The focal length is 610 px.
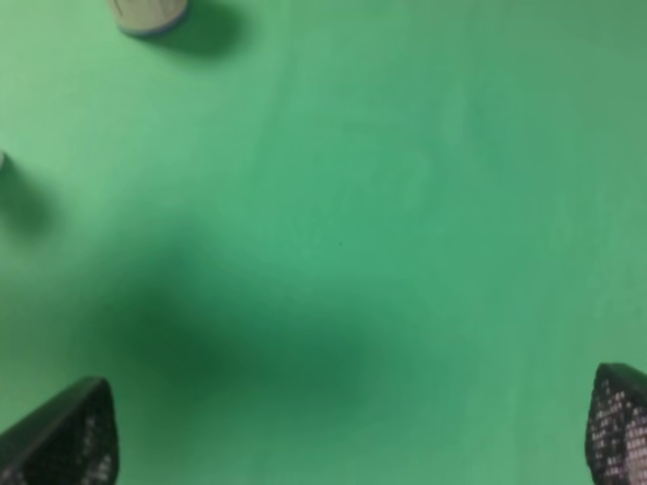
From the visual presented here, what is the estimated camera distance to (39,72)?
479mm

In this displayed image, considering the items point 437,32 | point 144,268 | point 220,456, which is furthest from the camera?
point 437,32

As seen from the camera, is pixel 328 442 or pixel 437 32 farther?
pixel 437 32

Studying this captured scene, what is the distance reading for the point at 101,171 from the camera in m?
0.437

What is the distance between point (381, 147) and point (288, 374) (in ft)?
0.570

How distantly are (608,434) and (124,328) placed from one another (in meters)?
0.325

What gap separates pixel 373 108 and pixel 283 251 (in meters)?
0.131

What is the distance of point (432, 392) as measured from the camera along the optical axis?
0.356 m

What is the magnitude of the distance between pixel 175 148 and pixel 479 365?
10.07 inches

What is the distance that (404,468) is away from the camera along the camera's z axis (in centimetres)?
33.8

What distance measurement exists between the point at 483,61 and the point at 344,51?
0.347ft

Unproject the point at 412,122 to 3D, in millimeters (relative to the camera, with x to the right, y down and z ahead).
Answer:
(63, -87, 444)

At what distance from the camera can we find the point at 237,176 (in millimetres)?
431

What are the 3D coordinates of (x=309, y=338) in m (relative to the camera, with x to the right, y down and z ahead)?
(-0.010, 0.058, 0.374)

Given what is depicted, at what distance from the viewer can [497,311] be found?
376mm

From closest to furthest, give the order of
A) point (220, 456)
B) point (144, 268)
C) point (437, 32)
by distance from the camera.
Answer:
point (220, 456) → point (144, 268) → point (437, 32)

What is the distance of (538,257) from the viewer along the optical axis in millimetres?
391

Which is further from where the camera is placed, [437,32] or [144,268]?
[437,32]

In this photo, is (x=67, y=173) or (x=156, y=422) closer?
(x=156, y=422)

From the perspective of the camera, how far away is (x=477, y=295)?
0.381 meters

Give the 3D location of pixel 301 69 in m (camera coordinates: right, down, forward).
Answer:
(-0.018, -0.133, 0.472)

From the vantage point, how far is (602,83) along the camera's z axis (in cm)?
45.1

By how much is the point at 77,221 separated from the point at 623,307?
0.353m
